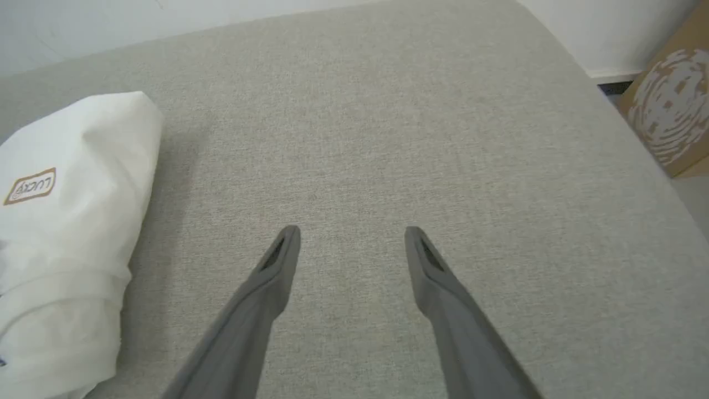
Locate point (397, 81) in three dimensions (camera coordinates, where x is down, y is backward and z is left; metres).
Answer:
(-0.139, -0.271, -0.042)

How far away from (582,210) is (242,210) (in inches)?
10.24

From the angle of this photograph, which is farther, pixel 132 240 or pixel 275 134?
pixel 275 134

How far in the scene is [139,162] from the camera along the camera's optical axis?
0.201 m

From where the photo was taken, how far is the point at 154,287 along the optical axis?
19.6 cm

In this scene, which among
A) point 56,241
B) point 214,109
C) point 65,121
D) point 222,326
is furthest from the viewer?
point 214,109

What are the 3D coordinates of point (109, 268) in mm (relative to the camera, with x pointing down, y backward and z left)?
(31, -172, 160)

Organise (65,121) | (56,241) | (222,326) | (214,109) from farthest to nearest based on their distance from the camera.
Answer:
(214,109)
(65,121)
(56,241)
(222,326)

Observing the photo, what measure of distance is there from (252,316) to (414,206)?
0.159 meters

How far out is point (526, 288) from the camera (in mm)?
178

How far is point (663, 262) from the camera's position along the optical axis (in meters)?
0.181

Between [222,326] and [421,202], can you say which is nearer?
[222,326]

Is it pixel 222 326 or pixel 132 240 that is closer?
pixel 222 326

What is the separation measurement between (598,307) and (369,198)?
169 millimetres

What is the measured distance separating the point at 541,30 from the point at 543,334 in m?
0.354

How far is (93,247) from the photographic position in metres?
0.166

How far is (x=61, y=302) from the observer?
14.7 centimetres

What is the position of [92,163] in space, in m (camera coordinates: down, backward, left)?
(-0.039, -0.176, 0.176)

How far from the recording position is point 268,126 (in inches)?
9.85

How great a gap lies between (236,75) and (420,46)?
8.01 inches

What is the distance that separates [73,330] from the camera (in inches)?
5.80

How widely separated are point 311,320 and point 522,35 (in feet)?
1.262

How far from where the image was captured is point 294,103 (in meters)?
0.262
